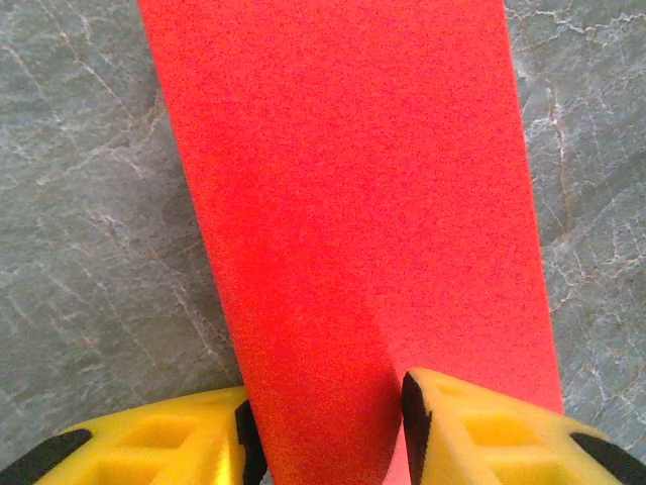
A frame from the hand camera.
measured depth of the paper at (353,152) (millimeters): 86
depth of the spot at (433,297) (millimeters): 95
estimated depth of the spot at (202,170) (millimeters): 75
